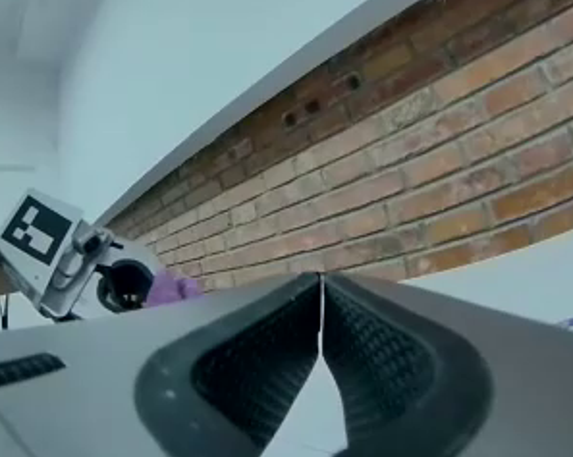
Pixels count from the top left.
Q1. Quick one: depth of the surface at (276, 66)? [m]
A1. That's 0.515 m.

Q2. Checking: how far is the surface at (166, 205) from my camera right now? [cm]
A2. The camera is 118.4 cm from the surface at (166, 205).

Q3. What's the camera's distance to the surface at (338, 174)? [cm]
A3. Estimated at 63.4 cm.

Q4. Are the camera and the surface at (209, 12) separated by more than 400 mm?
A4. Yes

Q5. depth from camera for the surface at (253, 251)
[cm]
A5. 86.8 cm.

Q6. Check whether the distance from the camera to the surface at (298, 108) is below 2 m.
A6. Yes

